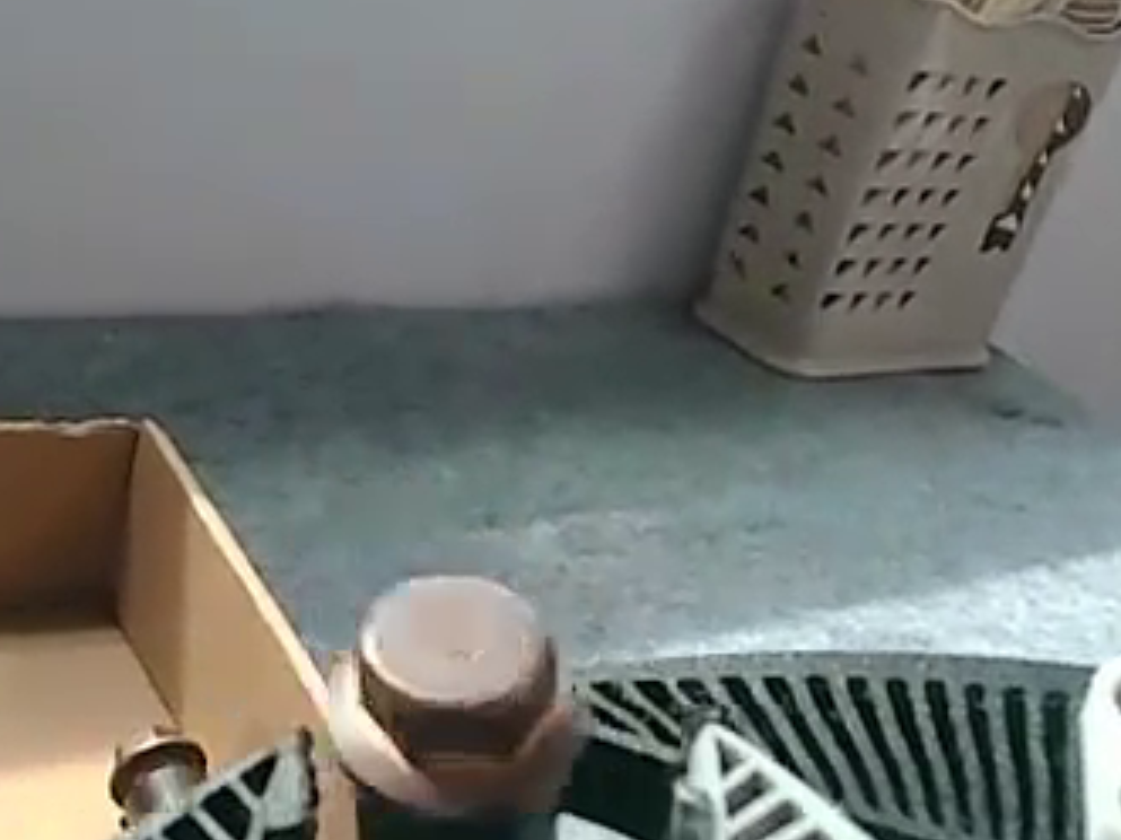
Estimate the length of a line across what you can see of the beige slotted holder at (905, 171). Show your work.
True size: about 12.3 cm
Edges: (762, 103), (1052, 195)
Size in pixels = sqrt((1052 - 762)^2 + (195 - 103)^2) = 304 px
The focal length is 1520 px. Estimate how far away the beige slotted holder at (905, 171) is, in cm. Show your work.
Depth = focal length * true size / size in pixels = 1520 * 12.3 / 304 = 61.5 cm
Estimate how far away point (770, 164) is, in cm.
59.7
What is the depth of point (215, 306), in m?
0.547
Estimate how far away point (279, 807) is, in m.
0.125
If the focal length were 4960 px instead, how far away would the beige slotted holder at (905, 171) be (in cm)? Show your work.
Depth = focal length * true size / size in pixels = 4960 * 12.3 / 304 = 200.7 cm
